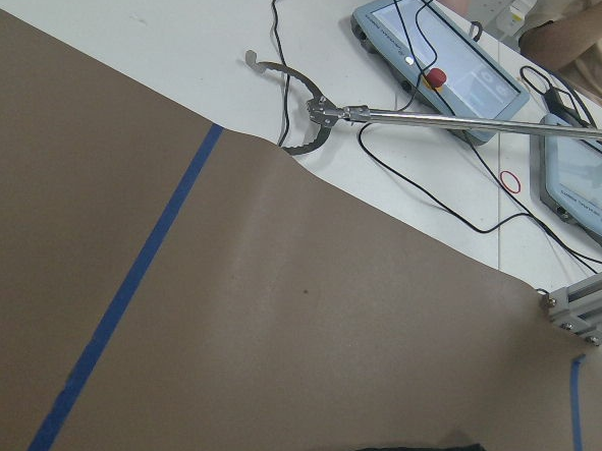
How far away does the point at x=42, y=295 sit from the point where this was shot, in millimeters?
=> 290 mm
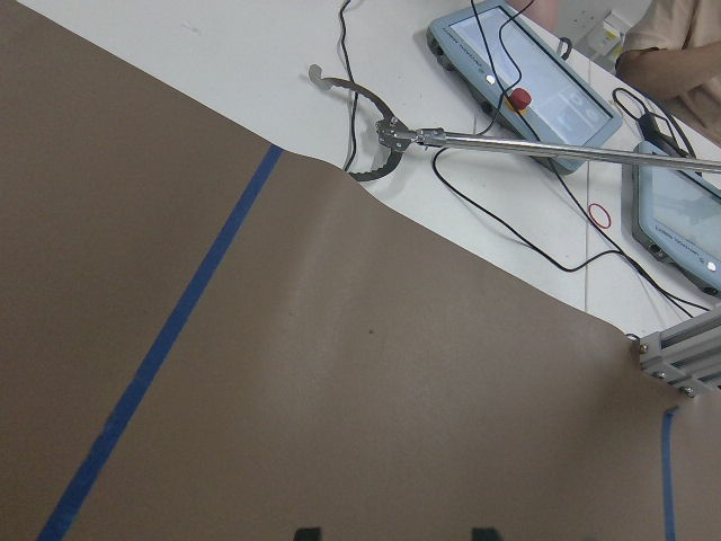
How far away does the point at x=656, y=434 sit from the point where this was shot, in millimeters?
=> 444 mm
